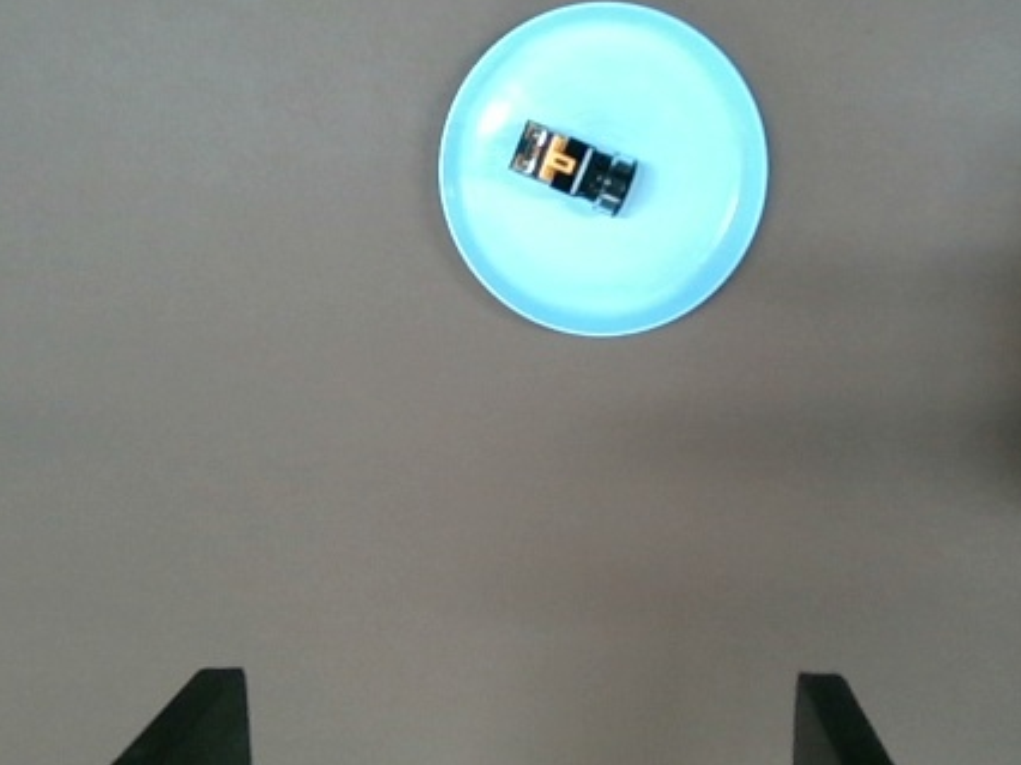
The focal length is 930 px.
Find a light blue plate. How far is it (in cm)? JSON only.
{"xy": [617, 75], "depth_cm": 52.6}
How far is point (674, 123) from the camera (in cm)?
53.2
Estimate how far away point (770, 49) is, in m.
0.53
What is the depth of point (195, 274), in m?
0.56
